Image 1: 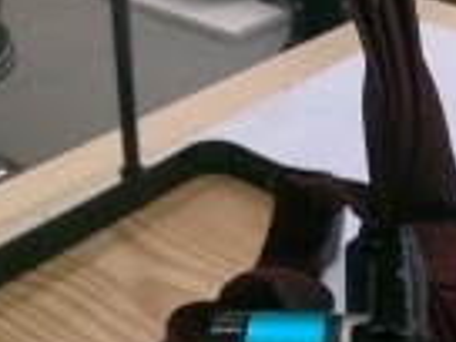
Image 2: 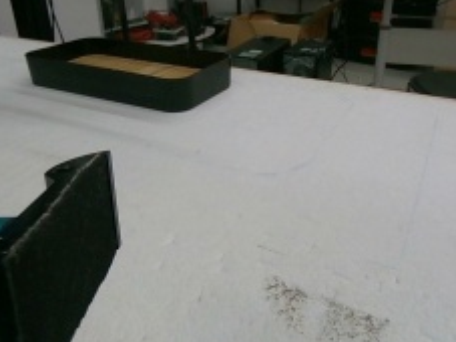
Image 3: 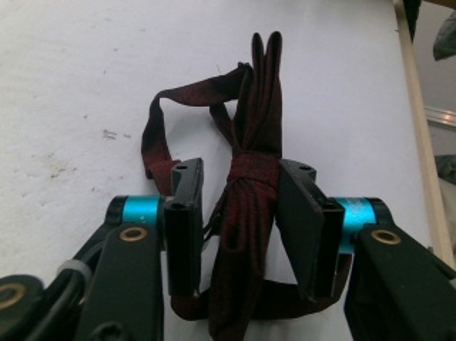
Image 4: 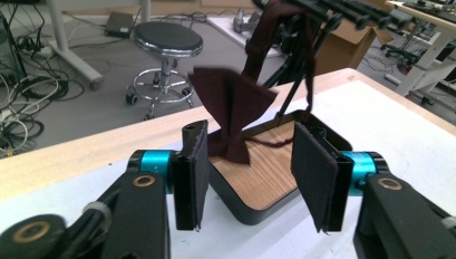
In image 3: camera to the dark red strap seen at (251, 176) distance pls ~0.4 feet.
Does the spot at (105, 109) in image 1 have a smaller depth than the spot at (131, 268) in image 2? No.
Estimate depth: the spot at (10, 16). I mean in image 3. ~0.8 feet.
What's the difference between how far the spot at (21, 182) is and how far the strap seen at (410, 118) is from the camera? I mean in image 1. ~1.1 feet.
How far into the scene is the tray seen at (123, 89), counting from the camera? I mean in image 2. ~1.3 feet.
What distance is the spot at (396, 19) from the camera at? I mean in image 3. ~0.9 feet.
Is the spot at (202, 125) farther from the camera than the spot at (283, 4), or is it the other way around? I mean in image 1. The spot at (283, 4).
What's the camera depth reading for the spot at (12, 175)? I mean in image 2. ~0.9 feet.
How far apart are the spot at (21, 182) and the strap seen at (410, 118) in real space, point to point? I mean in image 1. ~1.2 feet.
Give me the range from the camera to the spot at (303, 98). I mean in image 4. ~1.5 feet.
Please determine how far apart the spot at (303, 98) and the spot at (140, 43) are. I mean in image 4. ~2.6 feet.
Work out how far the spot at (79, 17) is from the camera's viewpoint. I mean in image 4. ~6.4 feet.
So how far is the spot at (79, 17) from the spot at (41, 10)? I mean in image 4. ~0.8 feet.
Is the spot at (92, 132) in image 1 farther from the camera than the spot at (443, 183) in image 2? Yes.
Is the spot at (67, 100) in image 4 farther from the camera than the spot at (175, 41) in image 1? No.
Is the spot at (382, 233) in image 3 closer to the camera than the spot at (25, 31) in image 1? Yes.
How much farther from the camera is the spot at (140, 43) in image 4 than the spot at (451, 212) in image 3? 2.3 feet.
